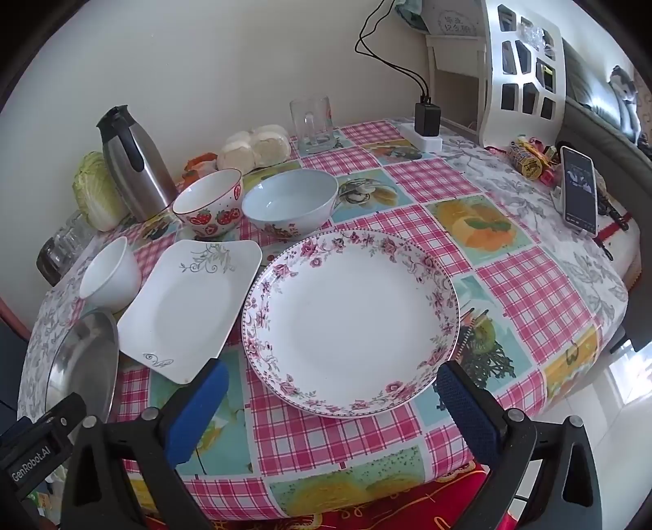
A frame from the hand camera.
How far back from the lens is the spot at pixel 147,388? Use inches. The distance from the camera to the spot at pixel 147,388 is 7.8 inches.
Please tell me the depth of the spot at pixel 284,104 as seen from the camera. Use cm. The distance from the camera to the spot at pixel 284,104 is 52.4 centimetres.
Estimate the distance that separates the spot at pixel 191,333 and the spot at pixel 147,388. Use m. The spot at pixel 191,333 and the spot at pixel 147,388 are 0.085 metres apart.
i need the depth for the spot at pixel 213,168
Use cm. The camera sees the spot at pixel 213,168 at a depth of 44.8 centimetres.
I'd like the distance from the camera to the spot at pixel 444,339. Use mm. Looking through the camera, the spot at pixel 444,339 is about 176 millimetres away.
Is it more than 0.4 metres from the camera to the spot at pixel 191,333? no
